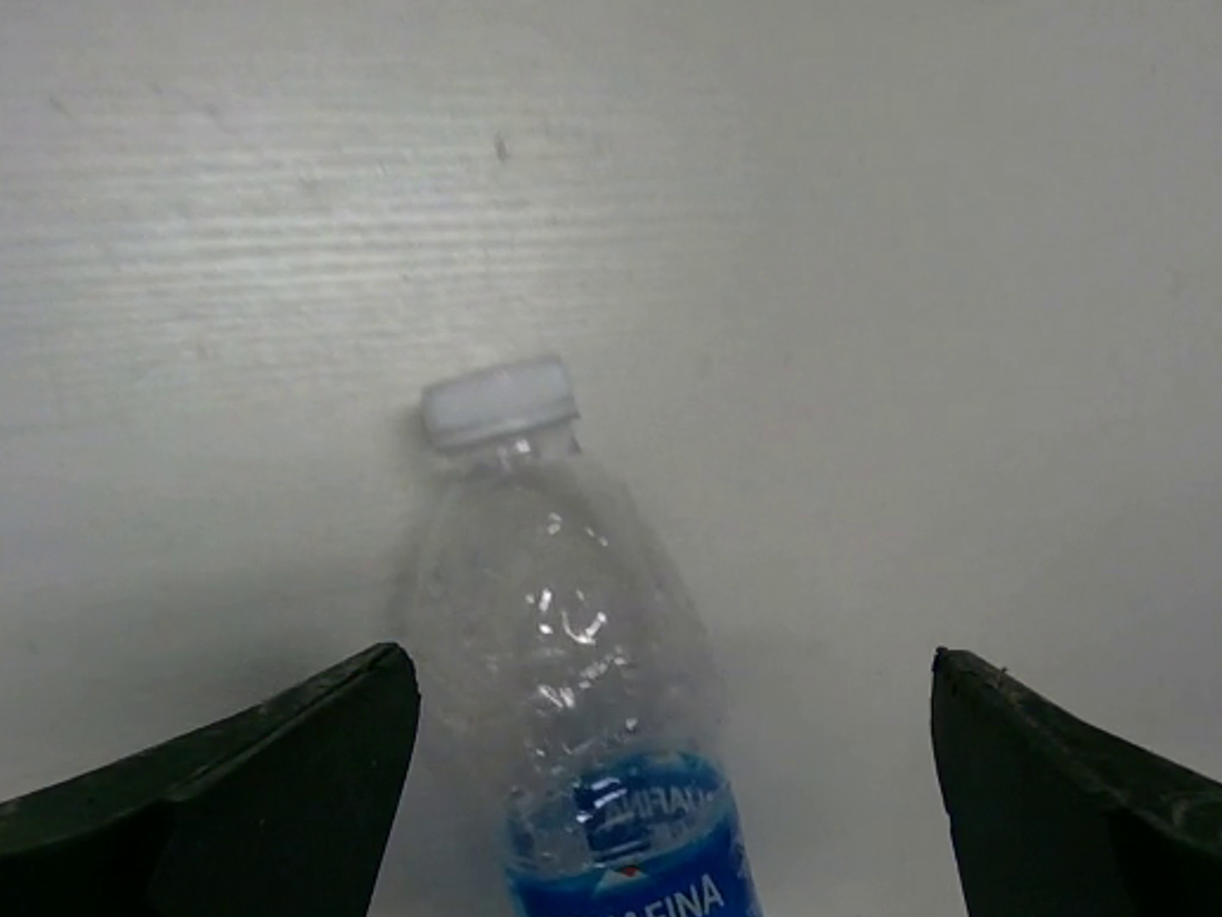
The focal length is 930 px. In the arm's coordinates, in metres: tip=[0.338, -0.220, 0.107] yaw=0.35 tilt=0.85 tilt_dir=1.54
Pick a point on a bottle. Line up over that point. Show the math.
Bottle: at (570, 684)
Going straight down, the gripper lands at: (542, 591)
Offset right in the picture ≈ 0.004 m
Offset up in the picture ≈ -0.022 m
Picture right, in the arm's axes = (cos(yaw), sin(yaw)) = (cos(0.35), sin(0.35)) = (0.939, 0.343)
Picture up, in the arm's axes = (-sin(yaw), cos(yaw)) = (-0.343, 0.939)
Move = offset right × picture right + offset up × picture up = 0.004 × (0.939, 0.343) + (-0.022) × (-0.343, 0.939) = (0.011, -0.019) m
Target = tip + move = (0.338, -0.220) + (0.011, -0.019) = (0.349, -0.239) m
Distance to move = √(0.011² + (-0.019)²) = 0.022 m
Lined up before the move (within 0.02 m)? 0.022 ≥ 0.02, so no
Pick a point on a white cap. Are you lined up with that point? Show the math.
White cap: at (523, 395)
Going straight down, the gripper lands at: (542, 591)
Offset right in the picture ≈ -0.005 m
Offset up in the picture ≈ 0.048 m
Picture right, in the arm's axes = (cos(yaw), sin(yaw)) = (cos(0.35), sin(0.35)) = (0.939, 0.343)
Picture up, in the arm's axes = (-sin(yaw), cos(yaw)) = (-0.343, 0.939)
Move = offset right × picture right + offset up × picture up = -0.005 × (0.939, 0.343) + 0.048 × (-0.343, 0.939) = (-0.021, 0.043) m
Target = tip + move = (0.338, -0.220) + (-0.021, 0.043) = (0.317, -0.177) m
Distance to move = √((-0.021)² + 0.043²) = 0.048 m
Lined up (within 0.02 m)? 0.048 ≥ 0.02, so no
